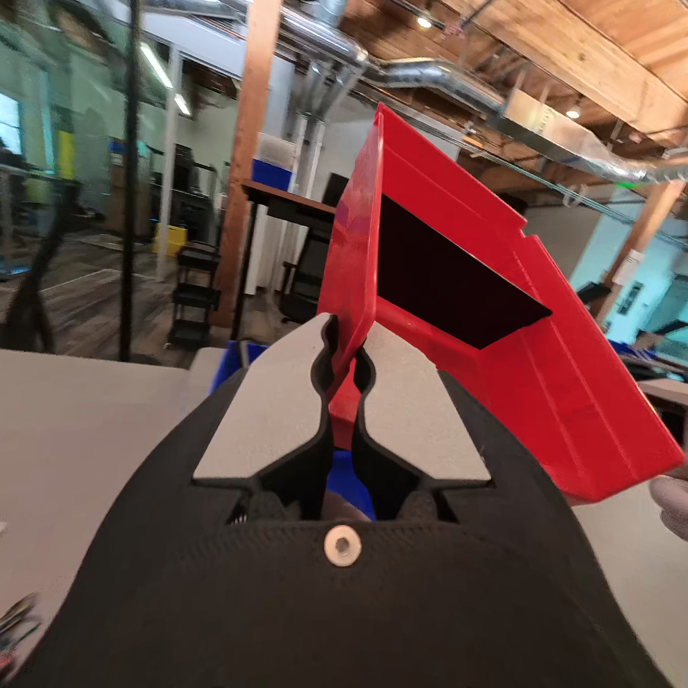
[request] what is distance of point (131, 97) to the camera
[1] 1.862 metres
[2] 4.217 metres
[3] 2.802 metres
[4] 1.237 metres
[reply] 4
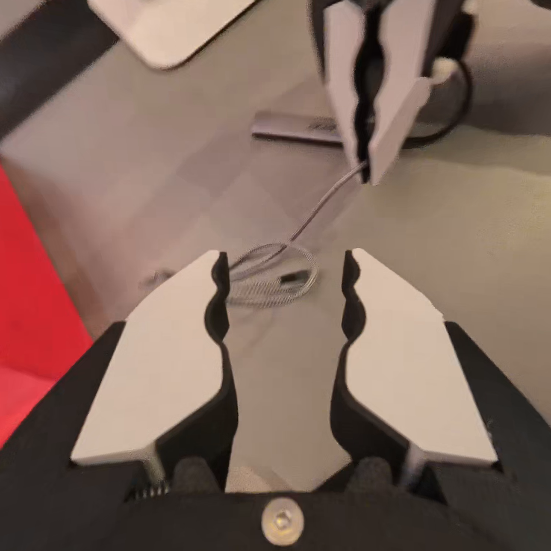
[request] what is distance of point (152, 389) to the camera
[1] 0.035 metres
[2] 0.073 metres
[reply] 2
